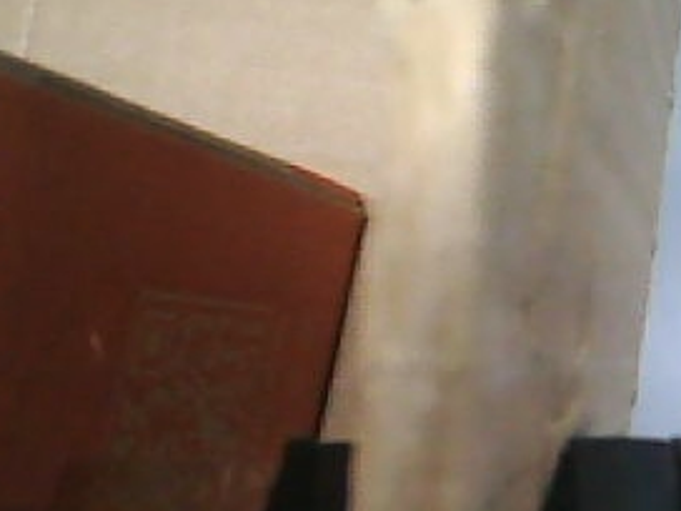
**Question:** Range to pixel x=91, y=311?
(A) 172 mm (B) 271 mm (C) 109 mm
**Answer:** A

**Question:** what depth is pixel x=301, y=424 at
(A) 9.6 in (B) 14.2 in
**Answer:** A

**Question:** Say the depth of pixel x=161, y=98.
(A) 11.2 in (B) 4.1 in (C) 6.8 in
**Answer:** A

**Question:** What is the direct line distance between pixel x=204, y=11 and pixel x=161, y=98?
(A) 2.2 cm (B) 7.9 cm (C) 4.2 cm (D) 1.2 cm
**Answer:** A

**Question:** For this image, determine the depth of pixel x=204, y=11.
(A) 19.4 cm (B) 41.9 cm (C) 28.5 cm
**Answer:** C

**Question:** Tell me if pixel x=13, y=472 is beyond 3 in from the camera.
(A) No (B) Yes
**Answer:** B

